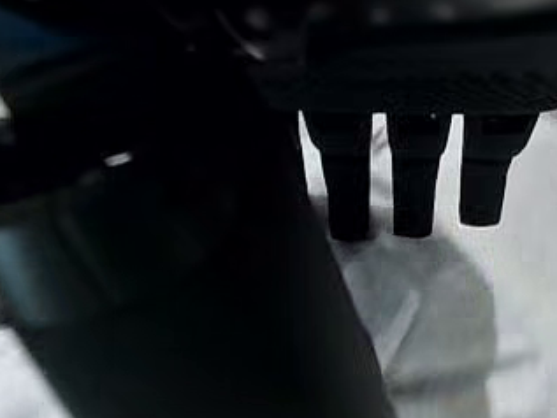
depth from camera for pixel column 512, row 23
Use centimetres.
Approximately 5.4 centimetres
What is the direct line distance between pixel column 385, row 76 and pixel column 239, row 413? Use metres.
Approximately 0.045 metres
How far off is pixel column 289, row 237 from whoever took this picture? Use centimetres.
Approximately 6.4 centimetres
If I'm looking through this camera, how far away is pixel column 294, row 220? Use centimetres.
Approximately 6.5 centimetres
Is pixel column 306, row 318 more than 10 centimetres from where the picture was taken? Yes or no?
No
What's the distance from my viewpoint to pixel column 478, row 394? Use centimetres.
Approximately 15.7 centimetres
